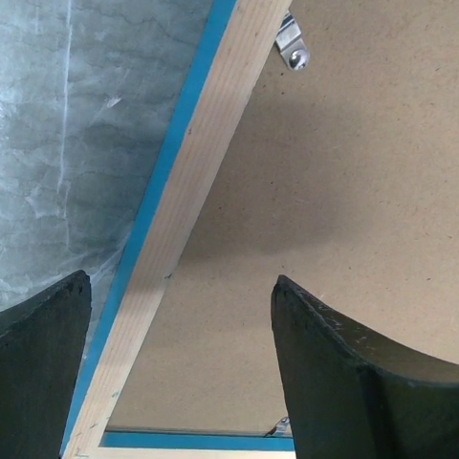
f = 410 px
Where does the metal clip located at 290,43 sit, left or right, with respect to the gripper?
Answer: right
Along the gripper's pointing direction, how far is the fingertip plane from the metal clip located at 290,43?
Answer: roughly 4.6 cm
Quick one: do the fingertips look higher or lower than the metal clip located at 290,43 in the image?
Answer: lower
